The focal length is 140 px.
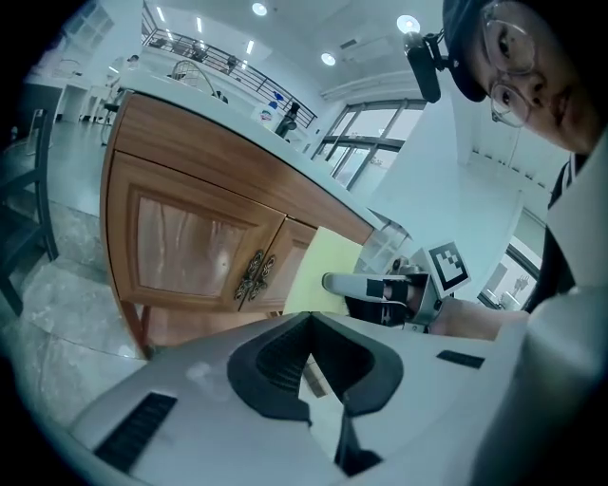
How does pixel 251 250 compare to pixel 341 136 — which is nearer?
pixel 251 250

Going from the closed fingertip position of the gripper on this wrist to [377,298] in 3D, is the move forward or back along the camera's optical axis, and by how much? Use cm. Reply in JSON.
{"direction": "forward", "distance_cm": 4.6}

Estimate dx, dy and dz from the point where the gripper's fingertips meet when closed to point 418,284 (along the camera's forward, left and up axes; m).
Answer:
(0.032, -0.125, 0.003)

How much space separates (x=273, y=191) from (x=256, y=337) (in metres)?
0.198

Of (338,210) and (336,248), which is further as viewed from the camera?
(338,210)

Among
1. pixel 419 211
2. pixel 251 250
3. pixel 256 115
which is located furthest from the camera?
pixel 419 211

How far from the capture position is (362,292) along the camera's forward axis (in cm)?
16.3

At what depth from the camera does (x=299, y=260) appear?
33.9 cm

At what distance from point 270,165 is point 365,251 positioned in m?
2.370

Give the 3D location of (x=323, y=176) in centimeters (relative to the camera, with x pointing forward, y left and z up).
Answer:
(23.0, -2.9, 11.3)

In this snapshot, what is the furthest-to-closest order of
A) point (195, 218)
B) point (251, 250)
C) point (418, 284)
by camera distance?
point (251, 250) > point (195, 218) > point (418, 284)

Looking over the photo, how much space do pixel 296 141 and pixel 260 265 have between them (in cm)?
654.6

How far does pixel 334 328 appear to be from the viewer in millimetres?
77

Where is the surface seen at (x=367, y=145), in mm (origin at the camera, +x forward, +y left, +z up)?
(3415, -1707, 2722)

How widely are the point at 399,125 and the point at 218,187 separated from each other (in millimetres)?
4654

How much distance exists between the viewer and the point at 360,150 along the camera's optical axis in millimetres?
3552

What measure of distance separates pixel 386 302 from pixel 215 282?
0.980 feet

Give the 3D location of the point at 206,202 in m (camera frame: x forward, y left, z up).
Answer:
(0.175, 0.140, 0.056)

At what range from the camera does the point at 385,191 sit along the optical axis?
247.4cm

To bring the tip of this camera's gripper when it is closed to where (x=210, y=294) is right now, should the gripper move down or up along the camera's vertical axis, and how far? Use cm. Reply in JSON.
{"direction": "down", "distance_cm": 6.0}

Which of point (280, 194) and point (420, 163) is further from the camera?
point (420, 163)

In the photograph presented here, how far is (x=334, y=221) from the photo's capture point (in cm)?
31.1

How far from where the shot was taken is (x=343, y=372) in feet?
0.212

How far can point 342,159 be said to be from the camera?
3970 millimetres

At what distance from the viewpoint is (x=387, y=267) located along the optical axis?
2025 millimetres

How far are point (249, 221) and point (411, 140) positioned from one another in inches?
141.72

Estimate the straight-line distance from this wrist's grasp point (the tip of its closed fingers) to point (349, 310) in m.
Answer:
0.121
